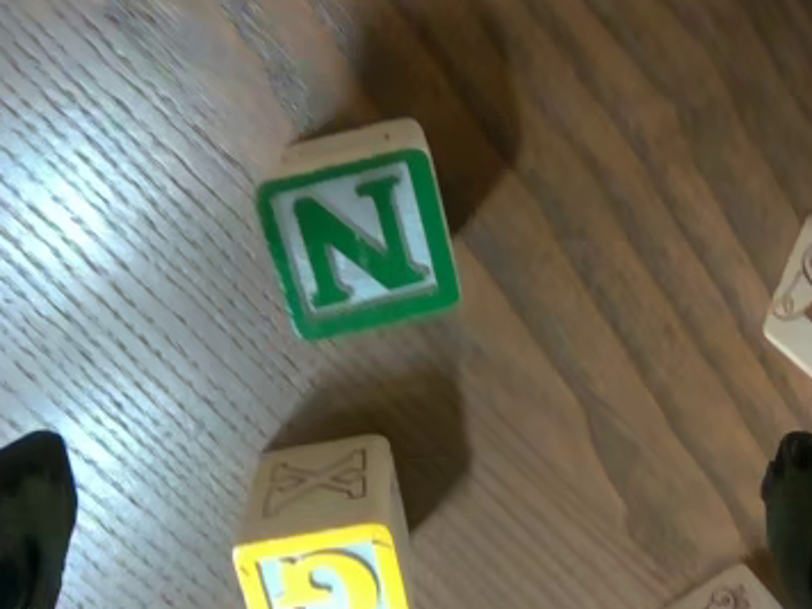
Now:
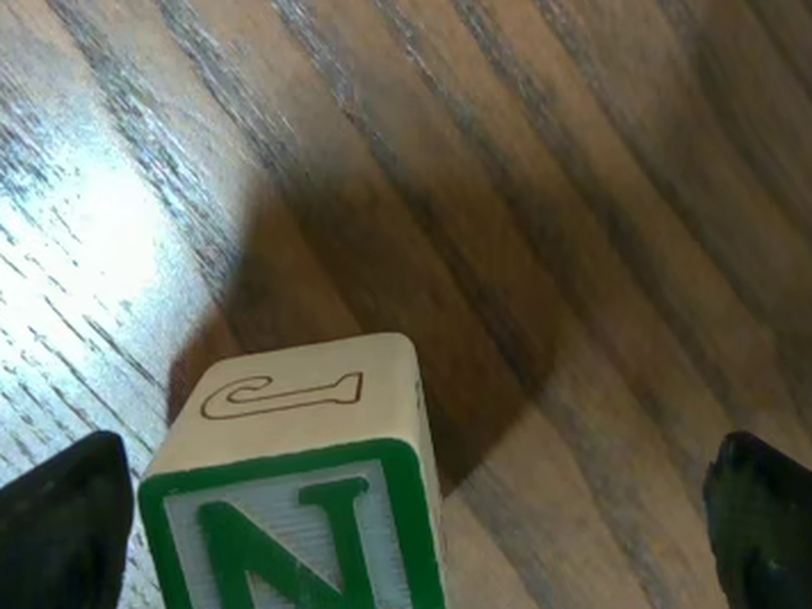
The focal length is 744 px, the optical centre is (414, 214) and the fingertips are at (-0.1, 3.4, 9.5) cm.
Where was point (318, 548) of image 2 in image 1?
[369, 225]
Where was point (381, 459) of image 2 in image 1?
[406, 161]
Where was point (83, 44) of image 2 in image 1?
out of view
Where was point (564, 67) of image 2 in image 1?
out of view
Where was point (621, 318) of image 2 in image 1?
[566, 101]
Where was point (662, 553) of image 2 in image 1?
[608, 276]
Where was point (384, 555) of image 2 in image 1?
[412, 228]
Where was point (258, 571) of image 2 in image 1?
[333, 243]
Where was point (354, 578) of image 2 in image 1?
[394, 245]
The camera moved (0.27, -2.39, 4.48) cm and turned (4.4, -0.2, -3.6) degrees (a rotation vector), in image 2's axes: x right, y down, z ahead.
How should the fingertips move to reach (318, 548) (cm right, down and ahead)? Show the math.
Match in image 1: (369, 225)
Lens distortion: small
With the camera's turn undone = (369, 225) rotated by (-4.4, 0.2, 3.6) degrees = (369, 279)
Shift in y = 279 - 548 = -269 px
Pixels from centre = 279 - 214 = 65 px
Depth = (focal length * move down - pixels from centre * move ahead) / shift = (744 * (-2.39) - 65 * 4.48) / (-269) = (-1778.16 - 291.2) / (-269) = -2069.36 / (-269) = 7.7 cm
Right of the camera = (x - centre x) * depth / focal length = (318 - 414) * 7.7 / 744 = -1.0 cm
Down from the camera = (y - centre y) * depth / focal length = (548 - 214) * 7.7 / 744 = 3.5 cm
Offset = (right, down, depth) - fingertips = (-1.0, 3.5, 7.7) - (-0.1, 3.4, 9.5) = (-0.9, 0.1, -1.8) cm
If I closed now, would that point be between the fingertips? yes
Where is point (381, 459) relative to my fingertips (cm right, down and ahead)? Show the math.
Match in image 1: (406, 161)
Lens distortion: small
With the camera's turn undone = (406, 161) rotated by (-4.4, 0.2, 3.6) degrees = (410, 218)
Shift in y = 218 - 459 = -241 px
Pixels from centre = 218 - 214 = 4 px
Depth = (focal length * move down - pixels from centre * move ahead) / shift = (744 * (-2.39) - 4 * 4.48) / (-241) = (-1778.16 - 17.92) / (-241) = -1796.08 / (-241) = 7.5 cm
Right of the camera = (x - centre x) * depth / focal length = (381 - 414) * 7.5 / 744 = -0.3 cm
Down from the camera = (y - centre y) * depth / focal length = (459 - 214) * 7.5 / 744 = 2.5 cm
Offset = (right, down, depth) - fingertips = (-0.3, 2.5, 7.5) - (-0.1, 3.4, 9.5) = (-0.2, -0.9, -2.0) cm
If I closed now, would that point be between the fingertips? maybe
